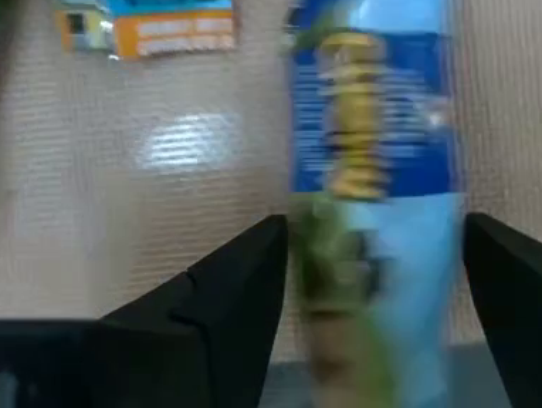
Gripper-frame vertical error to the blue bar at <376, 138>?
Answer: Up by 1.1 in.
In the left-right direction, how far is the blue bar at <376, 138> from the fingers?
Answer: Left by 0.1 in.
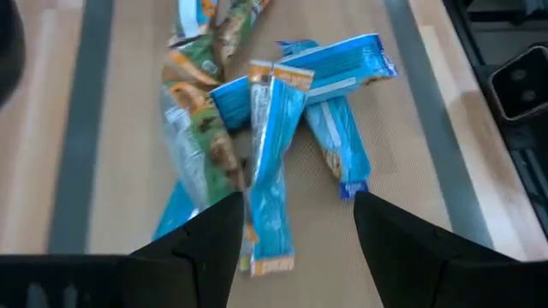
In the left-right direction, how far is the blue bar at <270, 172> from the fingers?
Answer: Left by 0.6 in.
